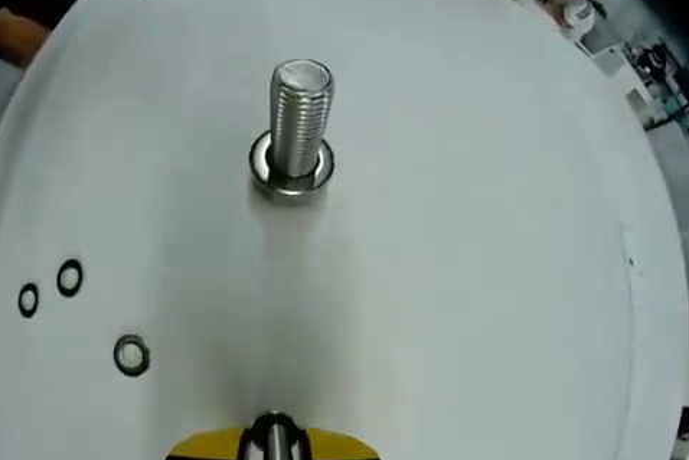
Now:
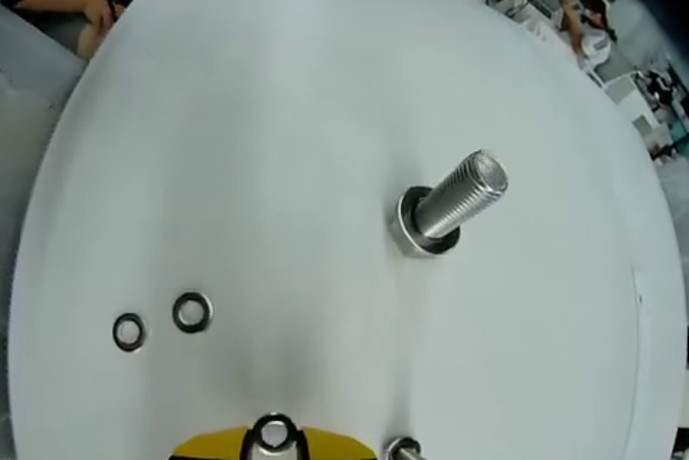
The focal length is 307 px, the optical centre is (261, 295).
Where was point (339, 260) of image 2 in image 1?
[203, 215]
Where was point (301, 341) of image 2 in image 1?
[163, 299]
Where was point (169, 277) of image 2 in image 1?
[59, 248]
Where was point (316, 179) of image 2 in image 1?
[189, 140]
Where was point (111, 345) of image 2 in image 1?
[20, 312]
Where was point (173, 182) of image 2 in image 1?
[70, 164]
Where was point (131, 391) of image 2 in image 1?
[33, 353]
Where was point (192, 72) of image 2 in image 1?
[102, 64]
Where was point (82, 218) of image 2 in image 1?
[7, 206]
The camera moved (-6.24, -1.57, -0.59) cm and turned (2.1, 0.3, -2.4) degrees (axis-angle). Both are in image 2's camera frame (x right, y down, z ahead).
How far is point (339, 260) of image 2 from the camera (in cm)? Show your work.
Same point in image 1: (203, 215)
Lens distortion: small
Corrected for the turn = (203, 215) rotated by (-2.1, -0.3, 2.4) degrees = (205, 224)
Shift in x = 205 - 339 = -134 px
Pixels from centre = 205 - 261 = -56 px
Depth = (focal length × move right - pixels from centre × move ahead) / shift = (307 × (-6.24) - (-56) × (-0.59)) / (-134) = (-1915.68 - 33.04) / (-134) = -1948.72 / (-134) = 14.5 cm
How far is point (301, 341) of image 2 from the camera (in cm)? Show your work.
Same point in image 1: (163, 299)
Lens distortion: small
Corrected for the turn = (163, 299) rotated by (-2.1, -0.3, 2.4) degrees = (161, 306)
Shift in x = 161 - 301 = -140 px
Pixels from centre = 161 - 261 = -100 px
Depth = (focal length × move right - pixels from centre × move ahead) / shift = (307 × (-6.24) - (-100) × (-0.59)) / (-140) = (-1915.68 - 59) / (-140) = -1974.68 / (-140) = 14.1 cm
